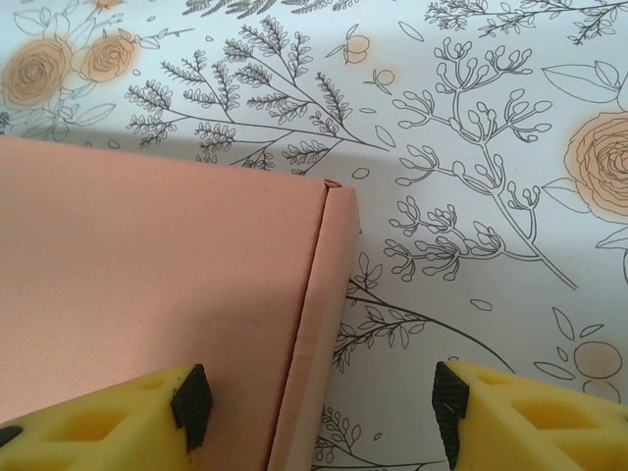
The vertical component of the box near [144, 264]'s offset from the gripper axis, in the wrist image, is 18mm up.
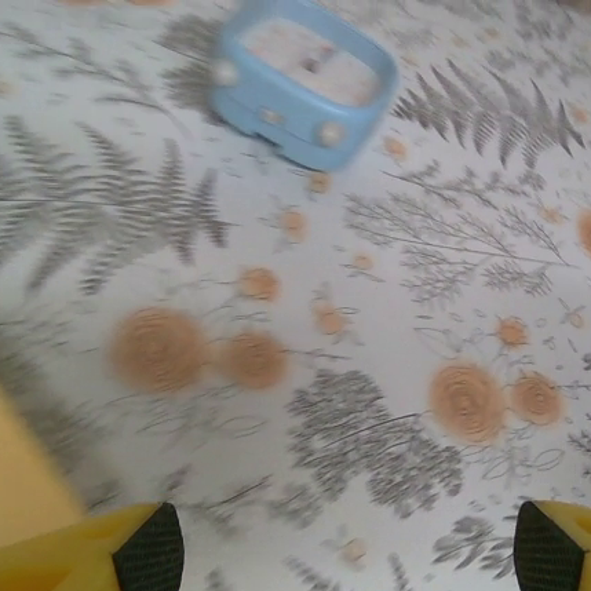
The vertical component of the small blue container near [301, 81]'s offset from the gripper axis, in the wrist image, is 67mm up.
